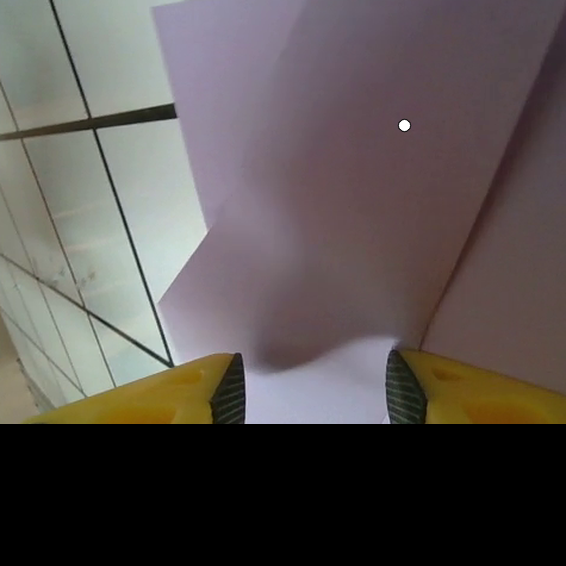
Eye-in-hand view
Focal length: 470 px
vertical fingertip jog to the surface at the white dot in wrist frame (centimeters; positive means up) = 5.0
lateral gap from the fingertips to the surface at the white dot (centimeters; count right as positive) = 1.3
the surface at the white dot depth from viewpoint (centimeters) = 7.3
